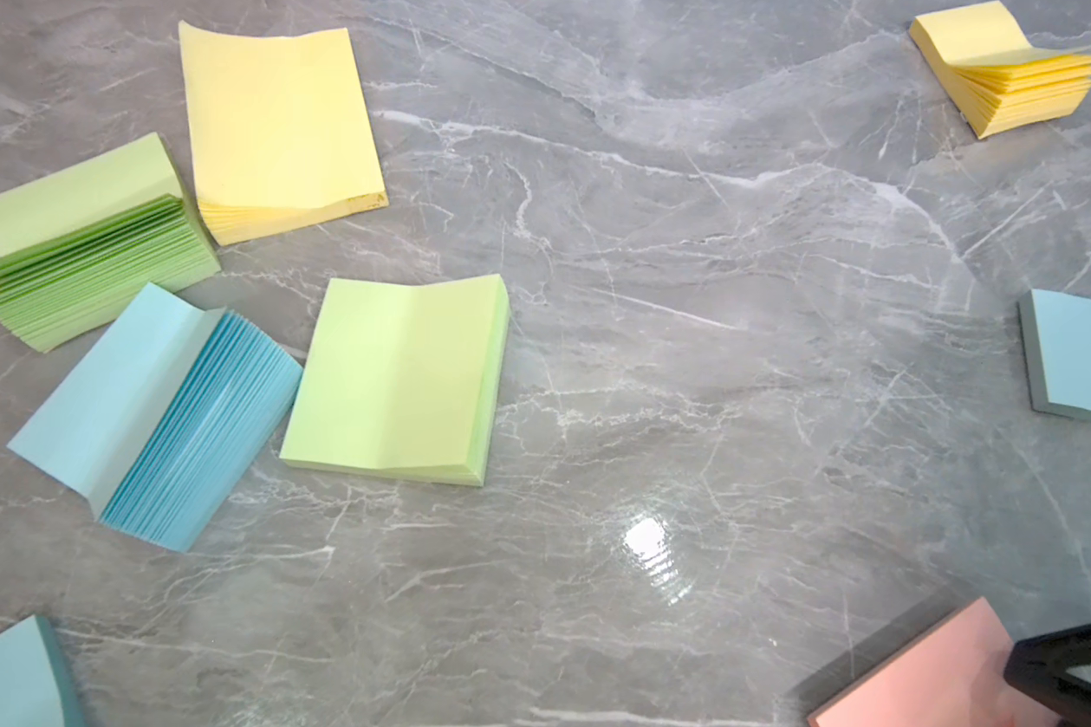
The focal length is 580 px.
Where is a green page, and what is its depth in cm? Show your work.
Position in the image: (397, 395)
Edges: (383, 475), (407, 286)
Span in pixels = sqrt((407 - 383)^2 + (475 - 286)^2) = 191 px
Real span: about 7.7 cm
Distance from the camera = focal length * real span / span in pixels = 580 * 7.7 / 191 = 23.4 cm
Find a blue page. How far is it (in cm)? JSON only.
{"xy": [85, 435], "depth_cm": 21.6}
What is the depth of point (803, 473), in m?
0.231
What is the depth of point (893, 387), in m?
0.246
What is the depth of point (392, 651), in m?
0.204
